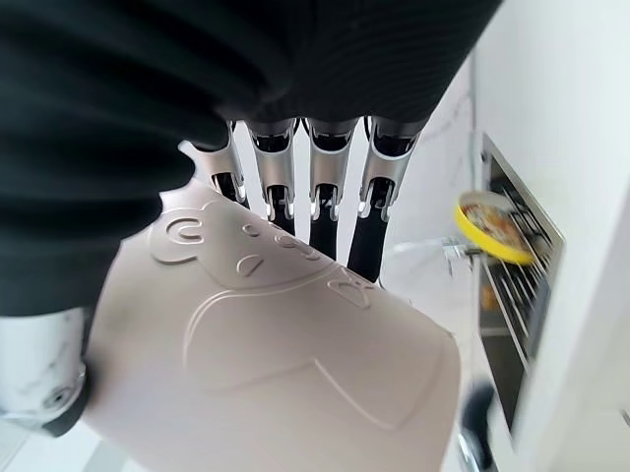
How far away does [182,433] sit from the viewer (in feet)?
0.233

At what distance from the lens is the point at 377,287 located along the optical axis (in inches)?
4.23

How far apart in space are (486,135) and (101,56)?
2.654 feet

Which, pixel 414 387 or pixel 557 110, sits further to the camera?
pixel 557 110

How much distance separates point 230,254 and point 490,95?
2.415ft

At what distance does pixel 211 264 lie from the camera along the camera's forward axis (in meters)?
0.096

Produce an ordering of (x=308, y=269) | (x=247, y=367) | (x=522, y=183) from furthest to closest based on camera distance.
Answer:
1. (x=522, y=183)
2. (x=308, y=269)
3. (x=247, y=367)

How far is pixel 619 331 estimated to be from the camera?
0.351 metres

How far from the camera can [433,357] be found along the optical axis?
90 millimetres

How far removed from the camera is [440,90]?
7.3 centimetres

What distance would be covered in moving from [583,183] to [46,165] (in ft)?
1.529

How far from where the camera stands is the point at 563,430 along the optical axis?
1.728ft

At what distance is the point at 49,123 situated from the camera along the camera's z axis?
0.042 meters

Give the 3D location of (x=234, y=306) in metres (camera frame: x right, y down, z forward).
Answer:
(-0.019, 0.016, 0.088)

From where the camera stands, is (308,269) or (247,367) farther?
(308,269)

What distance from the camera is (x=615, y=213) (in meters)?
0.293

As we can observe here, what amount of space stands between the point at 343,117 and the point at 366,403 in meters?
0.072

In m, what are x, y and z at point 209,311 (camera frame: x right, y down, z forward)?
(-0.026, 0.017, 0.086)

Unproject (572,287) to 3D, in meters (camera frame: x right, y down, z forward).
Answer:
(0.344, 0.045, 0.391)

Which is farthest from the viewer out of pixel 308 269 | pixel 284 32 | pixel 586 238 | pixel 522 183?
pixel 522 183

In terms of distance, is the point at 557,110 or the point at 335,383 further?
the point at 557,110

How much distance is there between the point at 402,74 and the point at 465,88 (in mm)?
794

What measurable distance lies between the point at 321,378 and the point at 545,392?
63.0 cm
